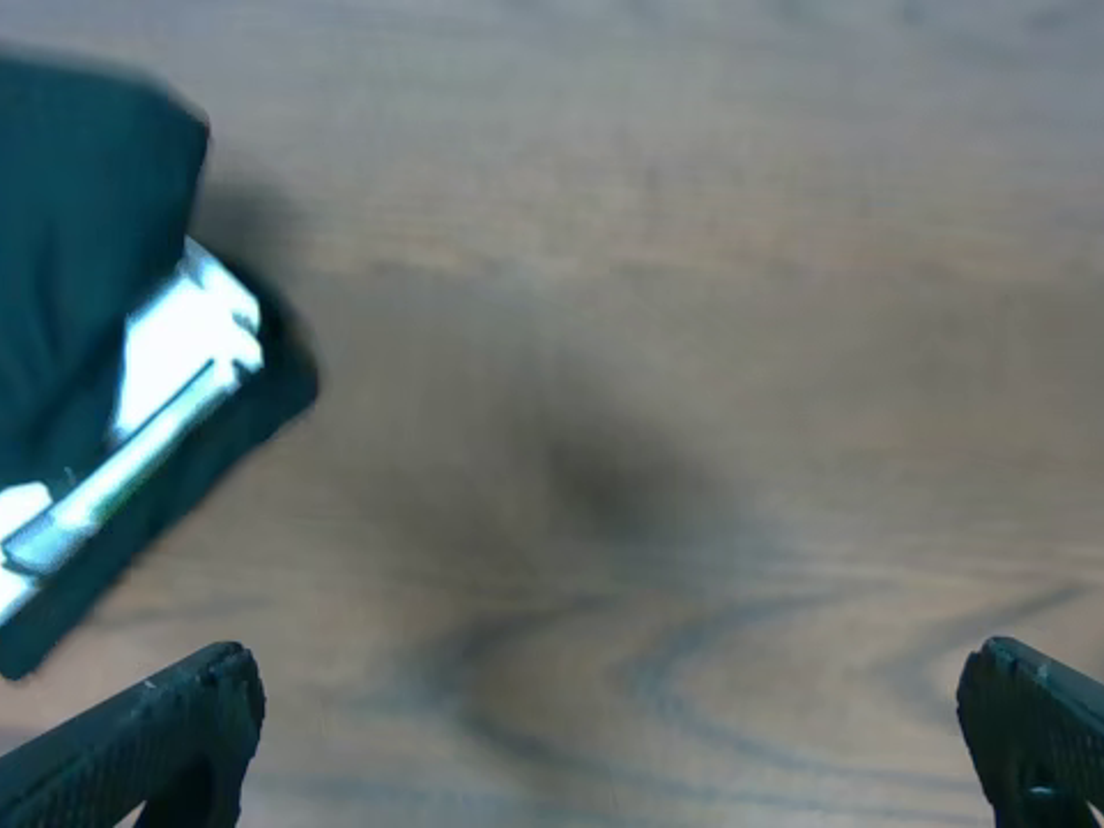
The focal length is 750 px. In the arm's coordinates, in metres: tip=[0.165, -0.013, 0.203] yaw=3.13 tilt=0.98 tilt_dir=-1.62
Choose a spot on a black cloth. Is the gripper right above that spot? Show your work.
Black cloth: pixel (40, 157)
Going straight down, the gripper lands at: (571, 789)
Error right in the image ≈ -0.197 m
Error up in the image ≈ 0.188 m
Image right, in the arm's axes = (cos(yaw), sin(yaw)) = (cos(3.13), sin(3.13)) = (-1.000, 0.012)
Image up, in the arm's axes = (-sin(yaw), cos(yaw)) = (-0.012, -1.000)
Move = error right × image right + error up × image up = -0.197 × (-1.000, 0.012) + 0.188 × (-0.012, -1.000) = (0.195, -0.190) m
Goal = tip + move = (0.165, -0.013) + (0.195, -0.190) = (0.360, -0.203) m
Distance to move = √(0.195² + (-0.190)²) = 0.272 m
Lined up (within 0.02 m)? 0.272 ≥ 0.02, so no
